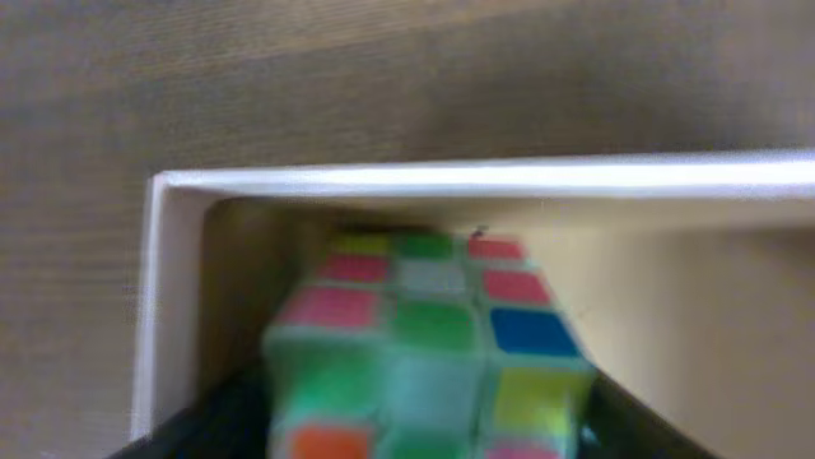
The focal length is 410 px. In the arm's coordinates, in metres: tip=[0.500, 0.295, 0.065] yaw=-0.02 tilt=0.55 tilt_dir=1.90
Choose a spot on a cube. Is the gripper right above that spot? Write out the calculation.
Cube: at (437, 362)
Going straight down, the gripper lands at: (402, 379)
Gap right in the picture ≈ 0.012 m
Gap up in the picture ≈ 0.010 m
Picture right, in the arm's axes = (cos(yaw), sin(yaw)) = (cos(-0.02), sin(-0.02)) = (1.000, -0.020)
Picture up, in the arm's axes = (-sin(yaw), cos(yaw)) = (0.020, 1.000)
Move = gap right × picture right + gap up × picture up = 0.012 × (1.000, -0.020) + 0.010 × (0.020, 1.000) = (0.012, 0.010) m
Goal = tip + move = (0.500, 0.295) + (0.012, 0.010) = (0.512, 0.305) m
Length of the move = √(0.012² + 0.010²) = 0.016 m
Lined up (within 0.02 m)? 0.016 < 0.02, so yes
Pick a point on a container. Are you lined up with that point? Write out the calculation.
Container: at (666, 237)
Going straight down, the gripper lands at: (402, 379)
Gap right in the picture ≈ 0.083 m
Gap up in the picture ≈ 0.037 m
Picture right, in the arm's axes = (cos(yaw), sin(yaw)) = (cos(-0.02), sin(-0.02)) = (1.000, -0.020)
Picture up, in the arm's axes = (-sin(yaw), cos(yaw)) = (0.020, 1.000)
Move = gap right × picture right + gap up × picture up = 0.083 × (1.000, -0.020) + 0.037 × (0.020, 1.000) = (0.084, 0.035) m
Goal = tip + move = (0.500, 0.295) + (0.084, 0.035) = (0.584, 0.330) m
Length of the move = √(0.084² + 0.035²) = 0.091 m
Lined up (within 0.02 m)? 0.091 ≥ 0.02, so no
